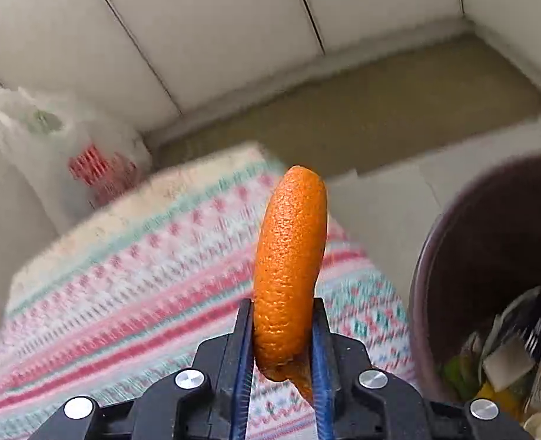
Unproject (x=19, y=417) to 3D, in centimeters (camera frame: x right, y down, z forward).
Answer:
(-31.3, 24.1, 31.8)

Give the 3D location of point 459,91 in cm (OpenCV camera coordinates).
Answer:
(42.9, -29.6, 71.3)

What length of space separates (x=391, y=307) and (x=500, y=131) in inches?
22.16

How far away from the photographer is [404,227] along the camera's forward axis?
1.904 feet

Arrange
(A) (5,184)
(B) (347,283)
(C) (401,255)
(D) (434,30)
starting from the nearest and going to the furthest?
(B) (347,283)
(C) (401,255)
(A) (5,184)
(D) (434,30)

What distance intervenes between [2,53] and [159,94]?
470 mm

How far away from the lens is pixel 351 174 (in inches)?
27.34

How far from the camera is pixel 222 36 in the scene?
0.783 m

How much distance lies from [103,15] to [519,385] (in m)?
1.015

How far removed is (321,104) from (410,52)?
306mm

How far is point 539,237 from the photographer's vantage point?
0.284 meters

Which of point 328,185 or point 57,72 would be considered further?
point 57,72

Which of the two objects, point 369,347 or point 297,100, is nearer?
point 369,347

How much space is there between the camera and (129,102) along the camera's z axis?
87.8cm

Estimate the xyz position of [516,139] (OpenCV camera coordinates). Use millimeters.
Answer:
(479, -158, 579)

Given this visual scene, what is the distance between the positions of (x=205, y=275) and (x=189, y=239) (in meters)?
0.056

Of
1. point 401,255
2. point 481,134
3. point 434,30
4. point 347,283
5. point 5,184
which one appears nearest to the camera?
point 347,283

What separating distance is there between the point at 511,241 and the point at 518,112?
506mm

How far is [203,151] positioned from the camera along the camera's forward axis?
3.069 feet

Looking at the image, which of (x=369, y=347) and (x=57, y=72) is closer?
(x=369, y=347)

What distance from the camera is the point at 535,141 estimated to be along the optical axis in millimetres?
558

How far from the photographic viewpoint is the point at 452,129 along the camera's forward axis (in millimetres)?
657

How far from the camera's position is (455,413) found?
66 mm
